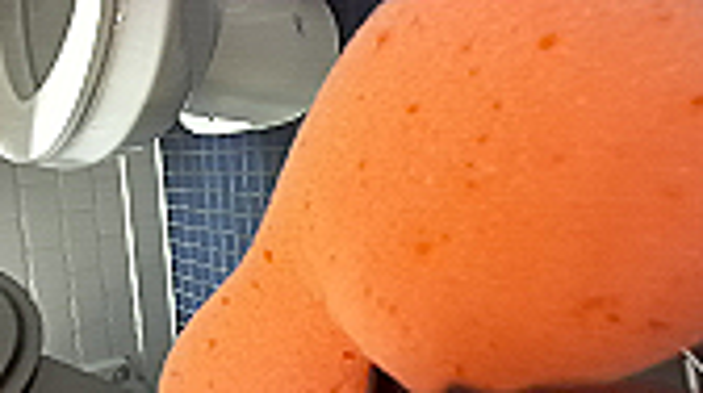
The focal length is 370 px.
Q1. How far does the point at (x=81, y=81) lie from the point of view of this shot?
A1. 372 millimetres

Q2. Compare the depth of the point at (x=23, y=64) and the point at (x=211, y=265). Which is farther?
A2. the point at (x=211, y=265)

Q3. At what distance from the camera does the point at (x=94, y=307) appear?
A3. 986 millimetres

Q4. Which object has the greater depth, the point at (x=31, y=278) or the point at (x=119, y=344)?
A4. the point at (x=119, y=344)

